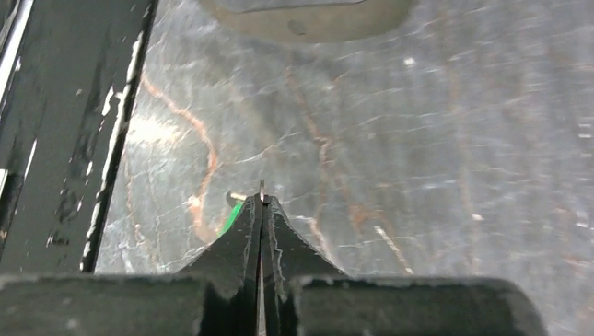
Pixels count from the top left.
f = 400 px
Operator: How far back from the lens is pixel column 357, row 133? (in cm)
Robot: about 24.2 centimetres
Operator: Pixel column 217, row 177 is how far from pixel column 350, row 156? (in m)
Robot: about 0.078 metres
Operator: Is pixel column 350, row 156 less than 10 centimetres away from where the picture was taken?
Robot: no
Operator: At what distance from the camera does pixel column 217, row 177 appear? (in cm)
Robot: about 21.6 centimetres
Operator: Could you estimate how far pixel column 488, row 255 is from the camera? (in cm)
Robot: about 24.7 centimetres
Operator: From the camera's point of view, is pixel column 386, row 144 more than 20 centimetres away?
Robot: yes
